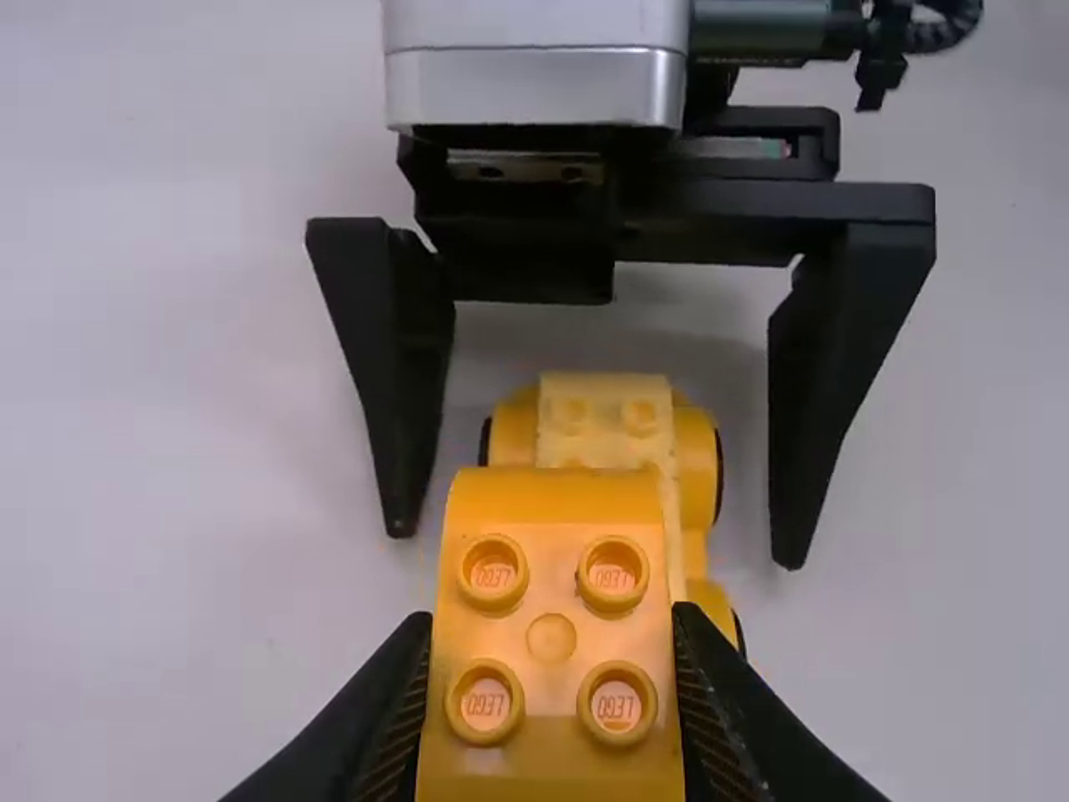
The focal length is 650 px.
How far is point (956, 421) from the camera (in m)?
0.203
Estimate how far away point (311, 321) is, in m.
0.221
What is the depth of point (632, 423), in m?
0.151
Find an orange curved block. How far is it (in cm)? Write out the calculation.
Pixel: (552, 627)
Opposite edges: (433, 634), (672, 634)
Span in pixels = 672 - 433 = 239 px
True span ≈ 3.1 cm
Depth = focal length × true span / span in pixels = 650 × 3.1 / 239 = 8.4 cm
